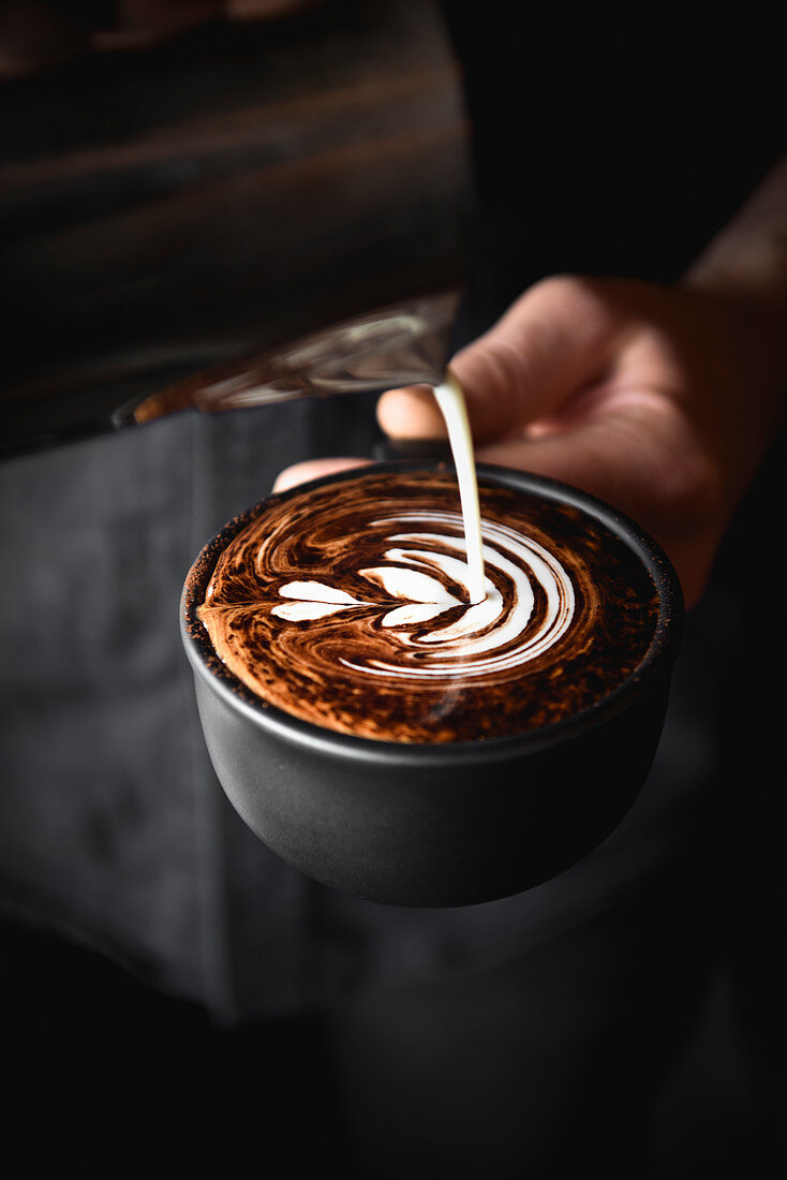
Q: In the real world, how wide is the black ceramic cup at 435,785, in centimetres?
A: 8.8 cm
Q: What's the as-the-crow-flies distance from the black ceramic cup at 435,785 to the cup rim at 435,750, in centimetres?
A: 0.7 cm
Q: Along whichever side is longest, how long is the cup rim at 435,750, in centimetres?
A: 10.1 cm
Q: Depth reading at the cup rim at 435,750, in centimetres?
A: 28.9 cm
